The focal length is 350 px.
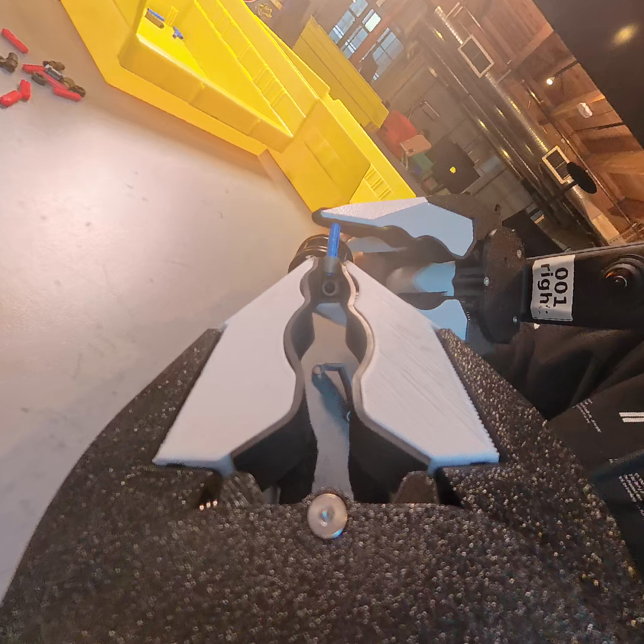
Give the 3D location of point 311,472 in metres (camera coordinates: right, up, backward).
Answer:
(-0.005, -0.083, -0.200)

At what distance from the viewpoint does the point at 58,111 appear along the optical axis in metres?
0.222

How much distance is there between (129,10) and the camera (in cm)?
24.2

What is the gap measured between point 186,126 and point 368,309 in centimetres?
34.3

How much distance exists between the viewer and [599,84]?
3.023 meters

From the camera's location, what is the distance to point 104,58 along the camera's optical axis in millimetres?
271

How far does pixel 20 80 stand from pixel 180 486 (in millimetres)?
286

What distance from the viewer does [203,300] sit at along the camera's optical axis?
218 mm

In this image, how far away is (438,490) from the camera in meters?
0.062

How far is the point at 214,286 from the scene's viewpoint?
9.20 inches

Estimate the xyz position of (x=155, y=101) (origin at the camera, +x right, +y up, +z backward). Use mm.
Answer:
(-151, 202, -306)

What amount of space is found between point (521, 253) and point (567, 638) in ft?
0.734

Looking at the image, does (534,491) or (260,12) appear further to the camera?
(260,12)

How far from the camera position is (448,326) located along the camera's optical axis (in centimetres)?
19.0

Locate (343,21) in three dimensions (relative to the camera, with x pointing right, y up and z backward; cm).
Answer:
(28.3, 383.1, -410.8)

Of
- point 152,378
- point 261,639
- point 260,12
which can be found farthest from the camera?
point 260,12

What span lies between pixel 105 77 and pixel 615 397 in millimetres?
489

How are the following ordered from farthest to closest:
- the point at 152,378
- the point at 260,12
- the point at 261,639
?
the point at 260,12
the point at 152,378
the point at 261,639

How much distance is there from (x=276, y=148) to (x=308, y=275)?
1.160ft

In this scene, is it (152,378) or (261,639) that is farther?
(152,378)

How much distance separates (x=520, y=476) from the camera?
2.45 inches

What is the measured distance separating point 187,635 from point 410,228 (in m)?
0.158

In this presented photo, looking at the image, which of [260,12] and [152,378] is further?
[260,12]
